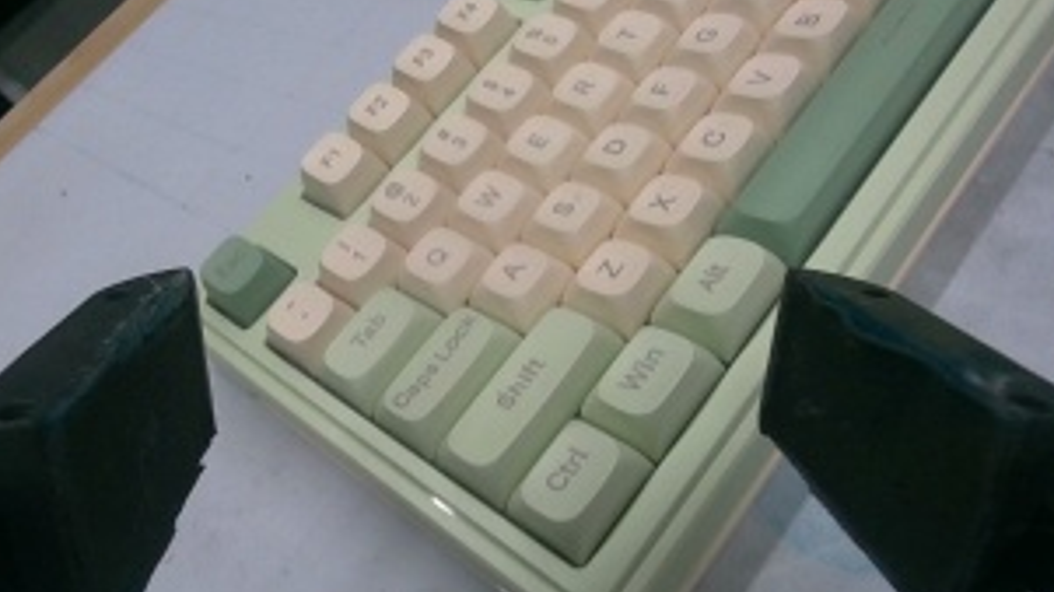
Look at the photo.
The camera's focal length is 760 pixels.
Working up from the photo's lower edge, would the green key at <243, 274> be met later than the Ctrl key at <590, 474>?
yes
Suppose the image is mirrored top-to-bottom; is the Ctrl key at <590, 474> then positioned lower in it than the green key at <243, 274>?
no
Sliding the green key at <243, 274> straight sideways out of the frame, which way is the longer trip, left or right?
right
If a cloth is pulled across the picture starting from the right edge, which gets covered first: the Ctrl key at <590, 474> or the green key at <243, 274>?
the Ctrl key
